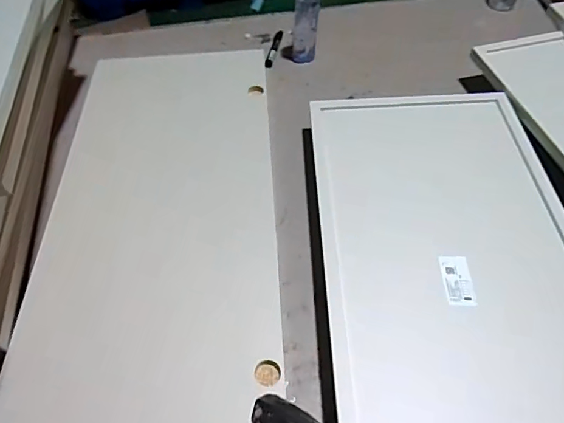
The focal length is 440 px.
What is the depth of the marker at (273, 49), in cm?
105.0
